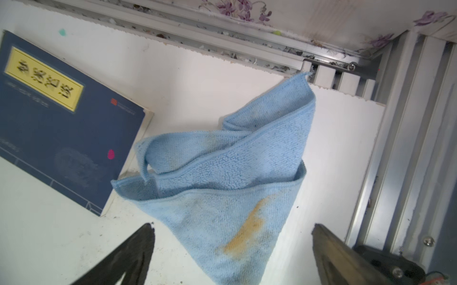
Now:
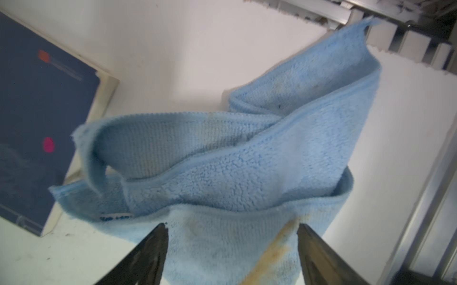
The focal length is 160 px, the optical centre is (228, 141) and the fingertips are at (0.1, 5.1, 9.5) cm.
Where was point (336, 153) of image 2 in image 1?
[291, 154]
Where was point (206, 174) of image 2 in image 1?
[208, 167]
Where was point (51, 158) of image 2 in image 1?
[112, 163]
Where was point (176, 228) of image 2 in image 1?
[189, 207]
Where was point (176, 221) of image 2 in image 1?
[189, 201]
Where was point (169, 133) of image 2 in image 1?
[186, 143]
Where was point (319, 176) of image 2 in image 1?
[281, 169]
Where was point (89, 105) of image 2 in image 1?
[137, 129]
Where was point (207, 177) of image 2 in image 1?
[208, 169]
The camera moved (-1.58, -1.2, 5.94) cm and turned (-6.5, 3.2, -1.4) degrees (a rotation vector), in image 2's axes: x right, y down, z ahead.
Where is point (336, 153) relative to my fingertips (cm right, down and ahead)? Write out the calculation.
Same point in image 1: (291, 154)
Lens distortion: small
Corrected for the turn = (291, 154) rotated by (6.5, -3.2, 1.4) degrees = (281, 137)
Shift in x = 281 − 336 = -55 px
Pixels from centre = 281 − 228 = 53 px
Depth = (focal length × move right − pixels from centre × move ahead) ÷ shift = (160 × (-1.58) − 53 × 5.94) ÷ (-55) = (-252.8 − 314.82) ÷ (-55) = -567.62 ÷ (-55) = 10.3 cm
Right of the camera = (x − centre x) × depth ÷ focal length = (336 − 228) × 10.3 ÷ 160 = 7.0 cm
Down from the camera = (y − centre y) × depth ÷ focal length = (153 − 141) × 10.3 ÷ 160 = 0.8 cm
Offset = (right, down, depth) − fingertips = (7.0, 0.8, 10.3) − (0.1, 5.1, 9.5) = (6.9, -4.3, 0.8) cm
If I closed now, would that point be between the fingertips? no
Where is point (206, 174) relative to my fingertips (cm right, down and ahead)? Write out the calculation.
Same point in image 1: (208, 167)
Lens distortion: small
Corrected for the turn = (208, 167) rotated by (6.5, -3.2, 1.4) degrees = (199, 148)
Shift in y = 148 − 174 = -26 px
Pixels from centre = 148 − 141 = 7 px
Depth = (focal length × move down − pixels from centre × move ahead) ÷ shift = (160 × (-1.2) − 7 × 5.94) ÷ (-26) = (-192 − 41.58) ÷ (-26) = -233.58 ÷ (-26) = 9.0 cm
Right of the camera ≈ -1.2 cm
Down from the camera ≈ 1.7 cm
Offset = (right, down, depth) − fingertips = (-1.2, 1.7, 9.0) − (0.1, 5.1, 9.5) = (-1.3, -3.4, -0.5) cm
If I closed now, would that point be between the fingertips? no
